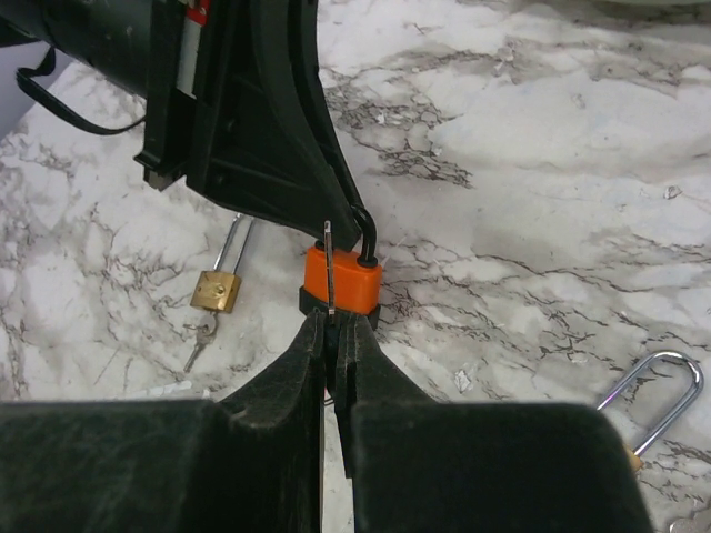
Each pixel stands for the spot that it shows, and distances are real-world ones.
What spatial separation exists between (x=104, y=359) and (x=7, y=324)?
135 millimetres

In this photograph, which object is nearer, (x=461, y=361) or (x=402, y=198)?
(x=461, y=361)

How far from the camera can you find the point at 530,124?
10.53 inches

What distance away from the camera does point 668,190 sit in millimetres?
223

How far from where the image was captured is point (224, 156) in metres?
0.196

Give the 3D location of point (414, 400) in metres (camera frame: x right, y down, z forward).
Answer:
(0.010, 0.023, 0.076)

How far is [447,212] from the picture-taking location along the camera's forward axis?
0.868ft

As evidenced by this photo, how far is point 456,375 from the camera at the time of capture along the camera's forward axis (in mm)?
225

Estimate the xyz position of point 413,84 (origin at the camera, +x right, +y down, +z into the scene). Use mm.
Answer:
(41, -133, 316)

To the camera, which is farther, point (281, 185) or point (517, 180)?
point (517, 180)

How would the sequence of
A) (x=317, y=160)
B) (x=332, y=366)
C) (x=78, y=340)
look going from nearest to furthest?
(x=332, y=366) → (x=317, y=160) → (x=78, y=340)

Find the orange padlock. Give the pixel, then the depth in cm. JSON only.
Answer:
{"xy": [347, 281], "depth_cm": 22.6}

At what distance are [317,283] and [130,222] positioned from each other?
0.222 metres

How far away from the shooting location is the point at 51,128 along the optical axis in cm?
49.1

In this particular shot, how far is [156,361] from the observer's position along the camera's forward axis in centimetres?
30.1

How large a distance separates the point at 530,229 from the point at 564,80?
0.348 feet

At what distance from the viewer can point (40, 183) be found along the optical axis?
452 mm

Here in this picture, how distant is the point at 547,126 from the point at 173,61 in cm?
21.0
